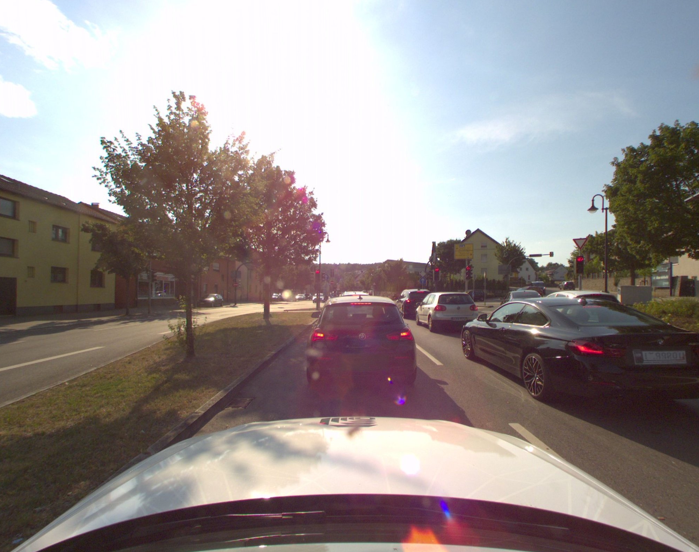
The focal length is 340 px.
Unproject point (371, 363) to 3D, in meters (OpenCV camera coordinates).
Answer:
(0.33, 1.29, 5.01)

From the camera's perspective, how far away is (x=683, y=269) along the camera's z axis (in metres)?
42.7

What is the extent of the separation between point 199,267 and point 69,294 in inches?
463

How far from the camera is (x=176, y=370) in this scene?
5930 mm

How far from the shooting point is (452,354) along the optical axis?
26.1 feet

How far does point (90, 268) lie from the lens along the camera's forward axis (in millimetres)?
25054

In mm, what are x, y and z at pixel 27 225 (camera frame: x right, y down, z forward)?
(-19426, -2998, 20144)

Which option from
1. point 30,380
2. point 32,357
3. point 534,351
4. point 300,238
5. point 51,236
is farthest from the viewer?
point 51,236

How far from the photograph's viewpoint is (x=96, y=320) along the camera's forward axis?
1948 cm

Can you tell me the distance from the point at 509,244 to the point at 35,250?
197 feet

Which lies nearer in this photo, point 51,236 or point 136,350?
point 136,350

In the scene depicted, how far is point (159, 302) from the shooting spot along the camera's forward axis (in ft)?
113

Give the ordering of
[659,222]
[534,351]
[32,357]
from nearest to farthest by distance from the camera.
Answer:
1. [534,351]
2. [32,357]
3. [659,222]

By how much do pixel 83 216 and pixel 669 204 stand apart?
34.3m

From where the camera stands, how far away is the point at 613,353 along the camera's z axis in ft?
12.9

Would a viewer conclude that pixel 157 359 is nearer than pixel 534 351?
No

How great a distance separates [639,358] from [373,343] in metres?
3.12

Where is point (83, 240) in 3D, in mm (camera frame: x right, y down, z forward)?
(-19458, -2563, 24439)

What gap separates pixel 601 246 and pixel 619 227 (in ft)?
45.3

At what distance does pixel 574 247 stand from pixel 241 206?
23.0m

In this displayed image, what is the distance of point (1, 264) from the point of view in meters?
18.5

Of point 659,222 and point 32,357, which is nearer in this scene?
point 32,357

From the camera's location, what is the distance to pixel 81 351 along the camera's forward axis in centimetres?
887
